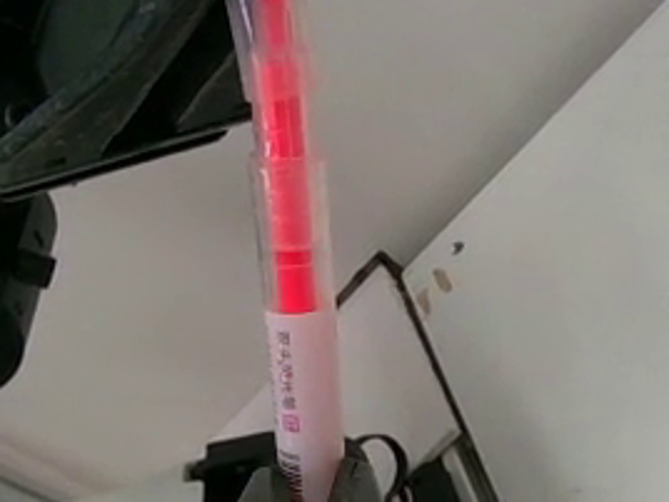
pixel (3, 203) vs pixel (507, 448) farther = pixel (507, 448)
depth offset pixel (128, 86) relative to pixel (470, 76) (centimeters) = -51.5
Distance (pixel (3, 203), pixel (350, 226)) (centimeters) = 41.4
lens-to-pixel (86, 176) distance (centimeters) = 18.2
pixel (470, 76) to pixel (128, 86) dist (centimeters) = 53.6
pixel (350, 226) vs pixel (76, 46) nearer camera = pixel (76, 46)
